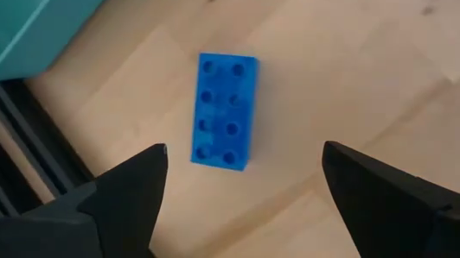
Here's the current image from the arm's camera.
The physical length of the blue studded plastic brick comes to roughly 2.4 in.
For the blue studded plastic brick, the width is 1.2 in.
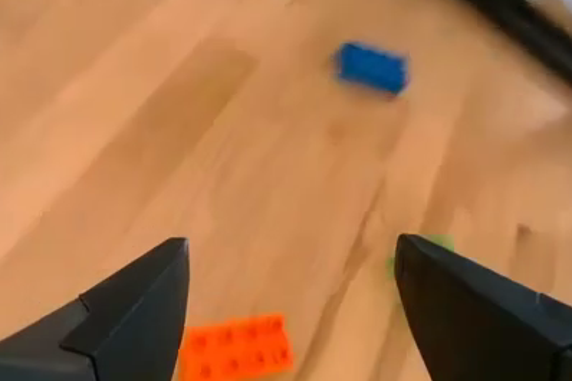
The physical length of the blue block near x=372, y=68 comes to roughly 2.6 in.
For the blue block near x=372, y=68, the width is 1.3 in.
